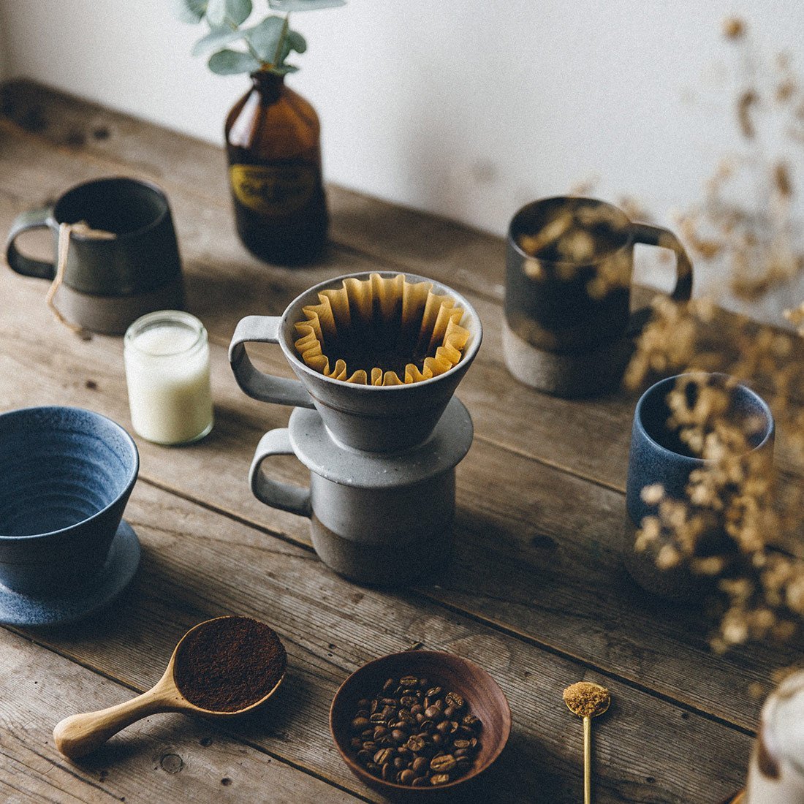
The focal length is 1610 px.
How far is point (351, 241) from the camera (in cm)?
129.1
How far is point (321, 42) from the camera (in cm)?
129.9
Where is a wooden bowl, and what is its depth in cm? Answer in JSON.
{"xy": [442, 676], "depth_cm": 90.9}
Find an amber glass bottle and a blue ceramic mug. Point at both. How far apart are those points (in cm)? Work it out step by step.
Amber glass bottle: at (278, 173), depth ≈ 118.7 cm
Blue ceramic mug: at (675, 475), depth ≈ 90.0 cm
Offset across the image ≈ 32.3 cm
Depth offset = 118.7 − 90.0 = 28.7 cm
Total distance = √(offset across the image² + depth offset²) = √(32.3² + 28.7²) = 43.2 cm
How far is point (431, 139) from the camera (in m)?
1.297
